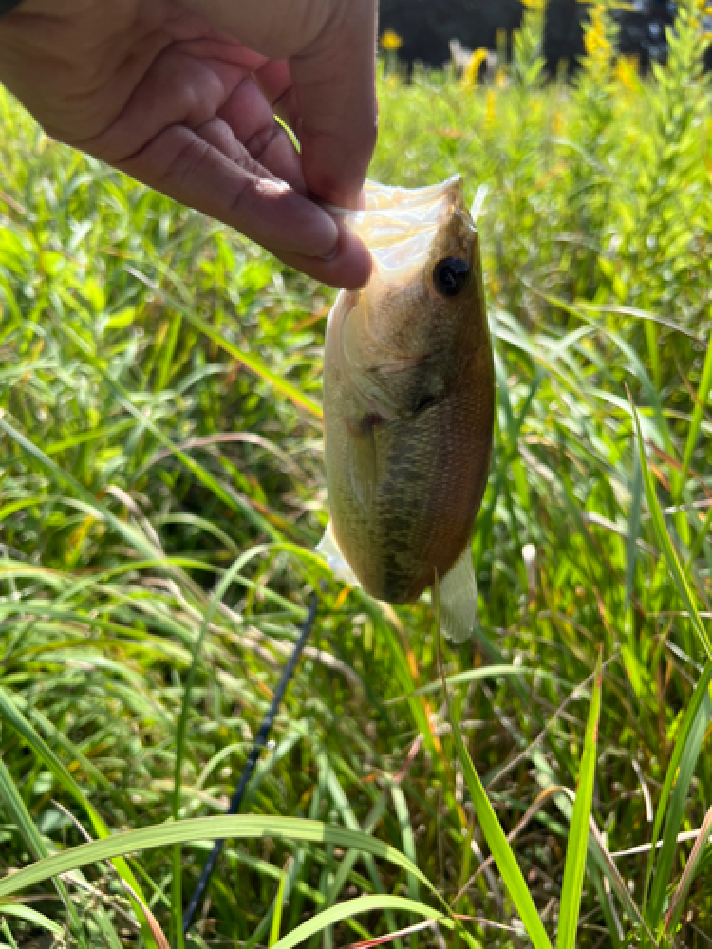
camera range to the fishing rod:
60.8 cm
